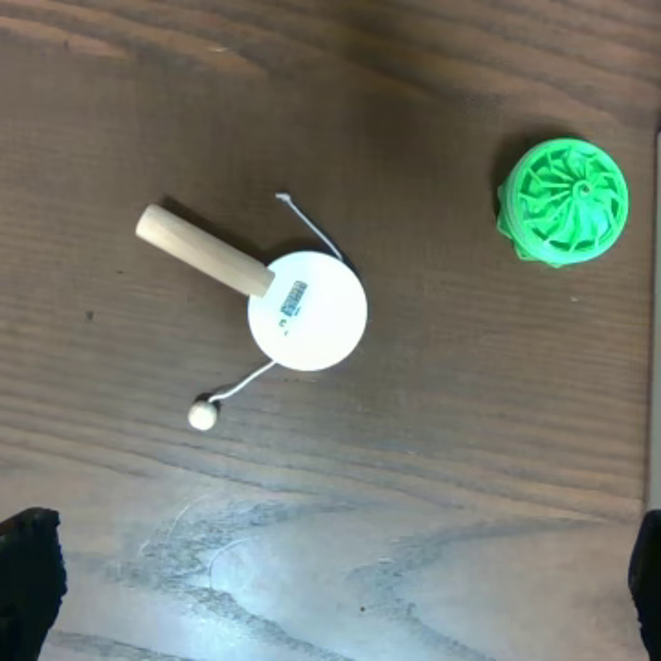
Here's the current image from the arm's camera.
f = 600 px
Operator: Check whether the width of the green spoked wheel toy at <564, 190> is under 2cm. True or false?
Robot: False
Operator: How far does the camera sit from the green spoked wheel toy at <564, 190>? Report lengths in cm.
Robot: 24.2cm
